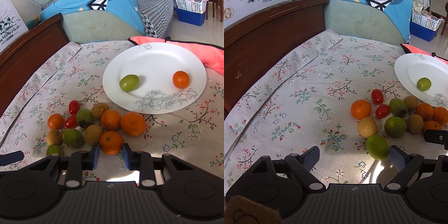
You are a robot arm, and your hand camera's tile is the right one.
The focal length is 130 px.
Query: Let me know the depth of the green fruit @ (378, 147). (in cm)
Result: Approx. 15.8 centimeters.
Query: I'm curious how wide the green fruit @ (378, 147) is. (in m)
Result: Approx. 0.026 meters.
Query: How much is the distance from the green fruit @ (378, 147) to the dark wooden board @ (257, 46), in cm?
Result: Approx. 29.7 centimeters.
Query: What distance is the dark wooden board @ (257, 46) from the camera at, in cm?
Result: Approx. 19.3 centimeters.
